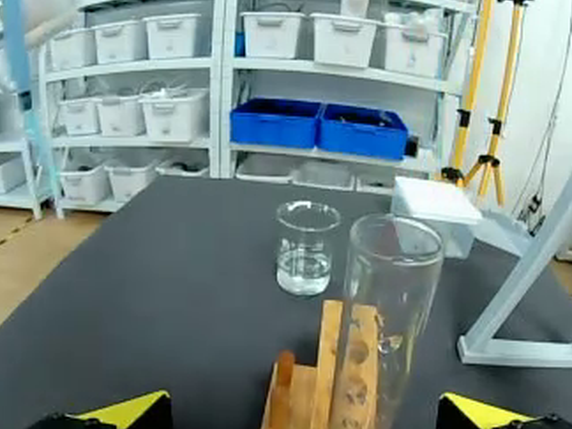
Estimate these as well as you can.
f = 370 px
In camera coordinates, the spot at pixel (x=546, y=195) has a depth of 2153 millimeters.
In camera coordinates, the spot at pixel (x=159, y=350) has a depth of 302 millimeters.
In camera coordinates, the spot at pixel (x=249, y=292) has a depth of 389 millimeters.
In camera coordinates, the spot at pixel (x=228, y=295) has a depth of 382 millimeters.
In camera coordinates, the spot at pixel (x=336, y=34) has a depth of 1495 millimeters.
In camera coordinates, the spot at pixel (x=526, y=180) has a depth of 2149 millimeters.
